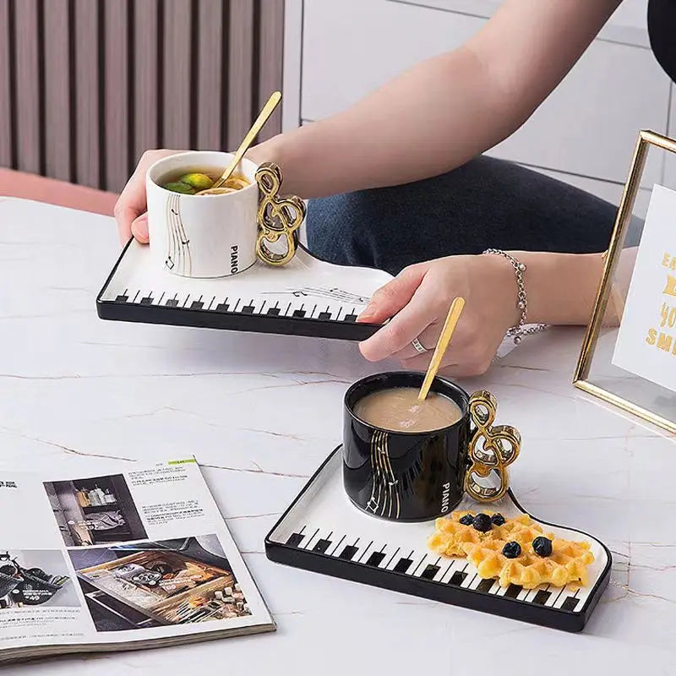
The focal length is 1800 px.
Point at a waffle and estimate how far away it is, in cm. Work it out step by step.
Pixel: (517, 567)
Opposite edges: (433, 535), (586, 570)
Apparent size = sqrt((586 - 433)^2 + (570 - 535)^2) = 157 px
Real size: about 9.9 cm
Depth = focal length * real size / apparent size = 1800 * 9.9 / 157 = 113.5 cm
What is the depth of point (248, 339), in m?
1.44
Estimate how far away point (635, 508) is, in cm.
122.5
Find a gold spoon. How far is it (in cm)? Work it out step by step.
Pixel: (441, 346)
Opposite edges: (420, 400), (460, 297)
Apparent size = sqrt((460 - 420)^2 + (400 - 297)^2) = 110 px
Real size: about 7.4 cm
Depth = focal length * real size / apparent size = 1800 * 7.4 / 110 = 121.1 cm
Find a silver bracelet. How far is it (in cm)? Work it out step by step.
Pixel: (520, 300)
Opposite edges: (505, 252), (527, 335)
Apparent size = sqrt((527 - 505)^2 + (335 - 252)^2) = 86 px
Real size: about 6.7 cm
Depth = focal length * real size / apparent size = 1800 * 6.7 / 86 = 140.2 cm
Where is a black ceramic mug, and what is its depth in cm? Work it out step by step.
Pixel: (425, 455)
Opposite edges: (344, 459), (518, 449)
Apparent size = sqrt((518 - 344)^2 + (459 - 449)^2) = 174 px
Real size: about 11.4 cm
Depth = focal length * real size / apparent size = 1800 * 11.4 / 174 = 117.9 cm
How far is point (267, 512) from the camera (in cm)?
120.7
